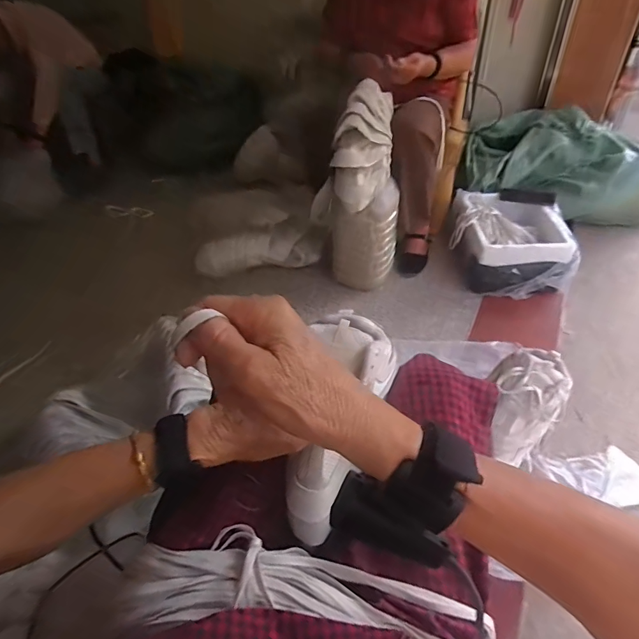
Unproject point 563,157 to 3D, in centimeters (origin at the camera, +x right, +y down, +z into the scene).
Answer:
(83.1, -55.1, 139.8)

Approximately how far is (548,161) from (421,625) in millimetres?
1507

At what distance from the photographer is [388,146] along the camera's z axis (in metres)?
1.084

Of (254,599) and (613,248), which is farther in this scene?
(613,248)

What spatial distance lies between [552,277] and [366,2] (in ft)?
3.203

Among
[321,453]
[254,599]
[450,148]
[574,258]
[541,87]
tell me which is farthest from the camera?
[541,87]

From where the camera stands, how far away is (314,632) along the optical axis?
12.22 inches

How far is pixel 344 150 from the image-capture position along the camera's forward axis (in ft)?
3.301

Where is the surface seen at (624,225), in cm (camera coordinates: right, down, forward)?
(107.7, -33.3, 145.1)

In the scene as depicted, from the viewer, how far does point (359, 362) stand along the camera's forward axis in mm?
426

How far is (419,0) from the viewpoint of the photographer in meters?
1.171

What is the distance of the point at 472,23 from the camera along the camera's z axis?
3.855ft

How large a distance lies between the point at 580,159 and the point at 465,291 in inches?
24.96

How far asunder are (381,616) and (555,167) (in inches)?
60.01

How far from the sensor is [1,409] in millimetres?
1180

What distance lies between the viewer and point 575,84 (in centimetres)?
162.5

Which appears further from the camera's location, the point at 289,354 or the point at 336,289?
the point at 336,289

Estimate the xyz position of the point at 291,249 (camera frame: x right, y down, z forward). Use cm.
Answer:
(-9.3, -23.7, 137.9)

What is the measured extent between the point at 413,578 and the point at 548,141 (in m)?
1.516

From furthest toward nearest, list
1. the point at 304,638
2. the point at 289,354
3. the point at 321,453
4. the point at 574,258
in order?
the point at 574,258
the point at 321,453
the point at 304,638
the point at 289,354

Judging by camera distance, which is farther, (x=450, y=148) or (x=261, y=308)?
(x=450, y=148)

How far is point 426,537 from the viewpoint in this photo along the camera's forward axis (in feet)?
0.817

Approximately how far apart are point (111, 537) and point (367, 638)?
0.520 meters
